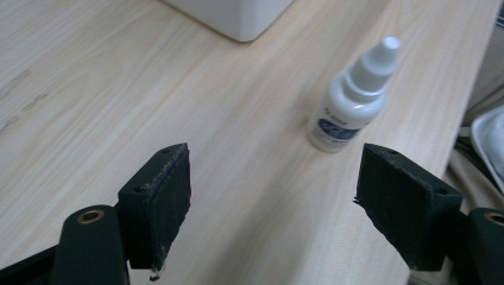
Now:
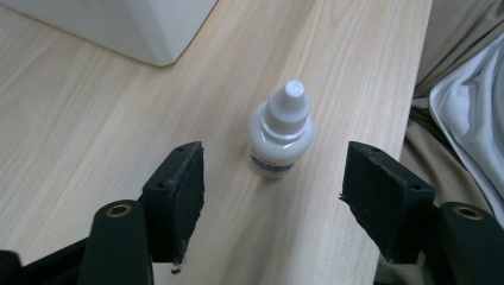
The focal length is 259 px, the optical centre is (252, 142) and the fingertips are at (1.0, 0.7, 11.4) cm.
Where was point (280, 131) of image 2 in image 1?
[363, 86]
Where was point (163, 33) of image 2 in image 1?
[256, 8]
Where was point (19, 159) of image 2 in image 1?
[108, 95]
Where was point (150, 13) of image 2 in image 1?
out of view
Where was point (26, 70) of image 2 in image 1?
[126, 27]
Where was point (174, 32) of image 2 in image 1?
[263, 10]
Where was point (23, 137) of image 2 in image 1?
[114, 78]
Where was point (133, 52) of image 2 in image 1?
[222, 24]
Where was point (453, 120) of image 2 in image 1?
[495, 150]
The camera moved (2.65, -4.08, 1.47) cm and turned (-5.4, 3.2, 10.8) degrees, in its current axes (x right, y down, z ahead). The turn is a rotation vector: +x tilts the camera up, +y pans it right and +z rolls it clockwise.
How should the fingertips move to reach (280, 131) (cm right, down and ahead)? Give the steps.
In image 1: (363, 86)
Lens distortion: small
Corrected for the turn = (363, 86) rotated by (5.4, -3.2, -10.8) degrees = (335, 43)
Disparity in y = 43 - 131 = -88 px
Pixels from centre = 43 - 142 = -99 px
Depth = (focal length * move down - pixels from centre * move ahead) / disparity = (259 * (-4.08) - (-99) * 1.47) / (-88) = (-1056.72 - (-145.53)) / (-88) = -911.19 / (-88) = 10.4 cm
Right of the camera = (x - centre x) * depth / focal length = (280 - 252) * 10.4 / 259 = 1.1 cm
Down from the camera = (y - centre y) * depth / focal length = (131 - 142) * 10.4 / 259 = -0.4 cm
From the fingertips = (right, down, depth) - fingertips = (1.1, -0.4, 10.4) - (1.0, 0.7, 11.4) = (0.1, -1.1, -1.0) cm
Between the fingers? maybe
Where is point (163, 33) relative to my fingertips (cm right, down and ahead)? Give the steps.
In image 1: (256, 8)
Lens distortion: small
Corrected for the turn = (256, 8) rotated by (5.4, -3.2, -10.8) degrees = (212, -22)
Disparity in y = -22 - 33 = -55 px
Pixels from centre = -22 - 142 = -164 px
Depth = (focal length * move down - pixels from centre * move ahead) / disparity = (259 * (-4.08) - (-164) * 1.47) / (-55) = (-1056.72 - (-241.08)) / (-55) = -815.64 / (-55) = 14.8 cm
Right of the camera = (x - centre x) * depth / focal length = (163 - 252) * 14.8 / 259 = -5.1 cm
Down from the camera = (y - centre y) * depth / focal length = (33 - 142) * 14.8 / 259 = -6.2 cm
From the fingertips = (right, down, depth) - fingertips = (-5.1, -6.2, 14.8) - (1.0, 0.7, 11.4) = (-6.1, -6.9, 3.4) cm
Between the fingers? no
